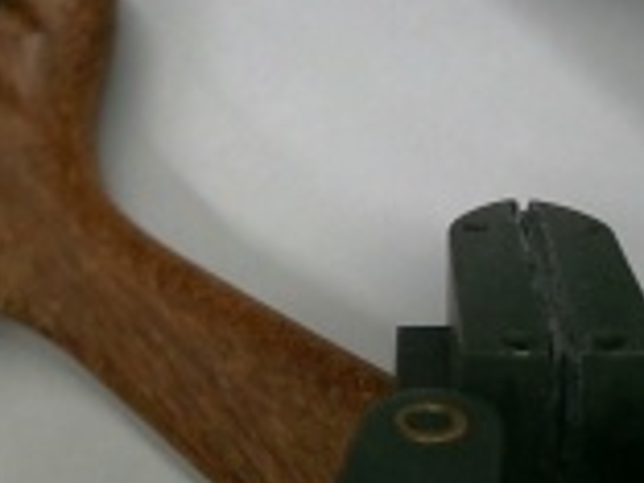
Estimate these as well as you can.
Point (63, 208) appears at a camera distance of 12 cm.
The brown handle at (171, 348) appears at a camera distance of 11 cm.
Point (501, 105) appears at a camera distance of 13 cm.
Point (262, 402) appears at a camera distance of 9 cm.
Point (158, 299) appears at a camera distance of 11 cm.
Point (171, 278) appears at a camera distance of 10 cm.
